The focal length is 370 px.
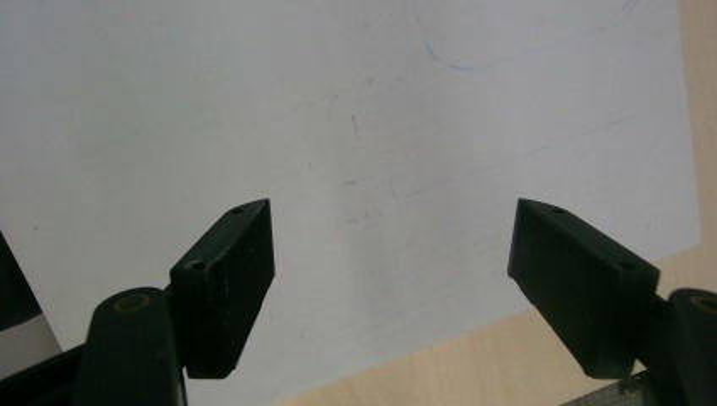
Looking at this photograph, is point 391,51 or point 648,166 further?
point 648,166

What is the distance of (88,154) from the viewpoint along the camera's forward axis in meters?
0.234

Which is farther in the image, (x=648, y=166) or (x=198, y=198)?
(x=648, y=166)

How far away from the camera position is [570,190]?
290 millimetres

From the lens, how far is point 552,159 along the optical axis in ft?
0.931

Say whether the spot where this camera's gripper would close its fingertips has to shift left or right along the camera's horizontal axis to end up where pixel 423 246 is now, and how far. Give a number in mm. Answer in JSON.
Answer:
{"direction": "right", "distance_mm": 41}

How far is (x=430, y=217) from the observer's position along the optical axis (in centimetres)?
27.6

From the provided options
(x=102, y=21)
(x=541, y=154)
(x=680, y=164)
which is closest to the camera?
(x=102, y=21)

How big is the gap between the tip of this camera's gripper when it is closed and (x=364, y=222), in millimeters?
157

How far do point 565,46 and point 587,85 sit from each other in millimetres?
35

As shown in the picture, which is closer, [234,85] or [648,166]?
[234,85]

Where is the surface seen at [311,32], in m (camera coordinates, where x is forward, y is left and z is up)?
(0.243, 0.030, 0.113)

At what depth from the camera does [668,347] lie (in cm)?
6.2

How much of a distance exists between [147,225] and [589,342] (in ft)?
0.838

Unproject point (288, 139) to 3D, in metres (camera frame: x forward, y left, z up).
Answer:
(0.252, 0.048, 0.043)

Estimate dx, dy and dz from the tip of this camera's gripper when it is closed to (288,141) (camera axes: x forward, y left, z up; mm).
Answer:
(139, 56, 48)

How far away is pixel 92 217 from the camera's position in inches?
9.46

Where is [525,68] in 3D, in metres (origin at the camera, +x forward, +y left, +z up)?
(0.269, -0.123, 0.099)

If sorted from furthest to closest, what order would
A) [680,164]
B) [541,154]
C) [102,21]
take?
[680,164]
[541,154]
[102,21]

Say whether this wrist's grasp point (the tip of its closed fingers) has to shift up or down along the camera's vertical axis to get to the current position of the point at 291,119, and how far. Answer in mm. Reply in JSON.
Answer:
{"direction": "up", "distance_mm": 63}

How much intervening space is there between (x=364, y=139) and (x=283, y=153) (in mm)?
57

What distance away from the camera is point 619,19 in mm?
274

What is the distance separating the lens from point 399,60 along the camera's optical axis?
25.5 cm

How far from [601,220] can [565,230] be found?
0.869ft

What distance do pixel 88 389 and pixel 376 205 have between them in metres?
0.226

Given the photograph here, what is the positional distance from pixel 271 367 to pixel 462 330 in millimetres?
152

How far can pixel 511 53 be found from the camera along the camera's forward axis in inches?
10.46
